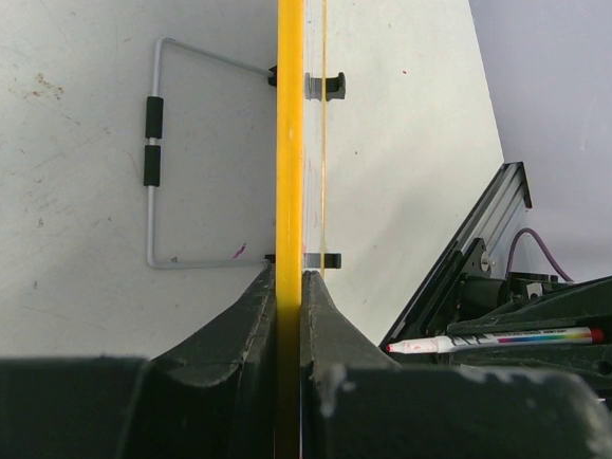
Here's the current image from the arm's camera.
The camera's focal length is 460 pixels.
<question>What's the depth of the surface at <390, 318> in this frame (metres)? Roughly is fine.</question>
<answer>0.51 m</answer>
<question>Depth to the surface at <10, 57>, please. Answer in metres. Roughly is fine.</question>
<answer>0.24 m</answer>
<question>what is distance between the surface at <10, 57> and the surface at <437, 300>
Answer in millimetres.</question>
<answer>499 mm</answer>
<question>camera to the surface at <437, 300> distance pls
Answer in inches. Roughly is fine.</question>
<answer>23 in</answer>
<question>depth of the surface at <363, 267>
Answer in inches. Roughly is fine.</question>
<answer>18 in</answer>
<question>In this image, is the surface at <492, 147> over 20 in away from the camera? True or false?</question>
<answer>true</answer>
